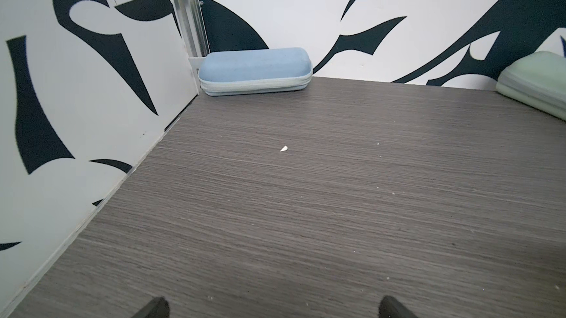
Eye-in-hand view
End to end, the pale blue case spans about 174 mm.
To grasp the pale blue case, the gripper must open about 68 mm.
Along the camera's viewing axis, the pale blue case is 327 mm out.
